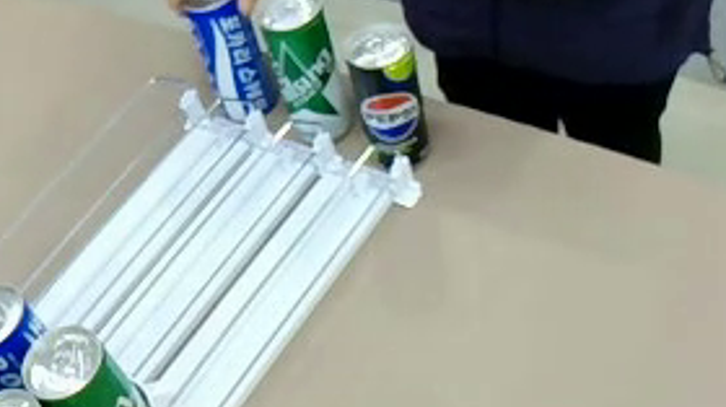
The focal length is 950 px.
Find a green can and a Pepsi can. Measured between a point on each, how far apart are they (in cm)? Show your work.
Green can: at (294, 19), depth: about 70.9 cm
Pepsi can: at (382, 53), depth: about 69.2 cm
Offset in the image plane: about 7.4 cm
Depth offset = 70.9 - 69.2 = 1.7 cm
Total distance = sqrt(offset in the image plane^2 + depth offset^2) = sqrt(7.4^2 + 1.7^2) = 7.6 cm
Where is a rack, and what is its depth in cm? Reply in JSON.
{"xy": [219, 226], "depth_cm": 76.5}
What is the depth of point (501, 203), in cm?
72.7
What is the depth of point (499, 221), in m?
0.717
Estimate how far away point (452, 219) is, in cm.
72.8
